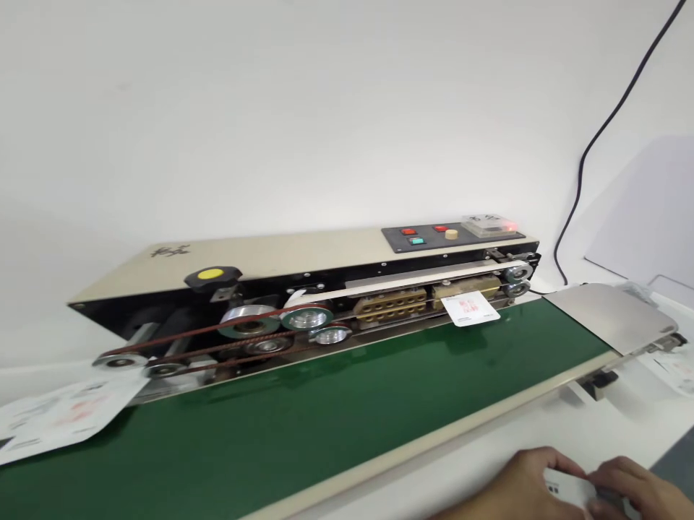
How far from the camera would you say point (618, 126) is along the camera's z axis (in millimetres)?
318

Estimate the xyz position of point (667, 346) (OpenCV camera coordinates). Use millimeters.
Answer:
(470, 183, 191)

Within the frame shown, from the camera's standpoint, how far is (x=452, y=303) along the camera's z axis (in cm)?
29.2

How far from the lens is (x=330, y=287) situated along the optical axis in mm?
327

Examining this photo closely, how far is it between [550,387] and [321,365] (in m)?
0.315

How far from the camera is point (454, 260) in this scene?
318 millimetres

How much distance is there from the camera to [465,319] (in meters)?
0.263

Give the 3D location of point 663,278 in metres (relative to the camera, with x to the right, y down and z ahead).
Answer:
(0.823, 0.069, 0.344)

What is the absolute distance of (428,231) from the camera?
38.0 cm

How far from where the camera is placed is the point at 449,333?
326 mm

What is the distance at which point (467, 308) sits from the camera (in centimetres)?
27.8

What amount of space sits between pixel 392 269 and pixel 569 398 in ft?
1.325

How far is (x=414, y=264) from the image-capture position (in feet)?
1.054

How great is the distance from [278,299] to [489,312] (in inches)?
10.16

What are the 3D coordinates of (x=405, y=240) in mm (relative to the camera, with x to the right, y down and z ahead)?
(82, -40, 351)
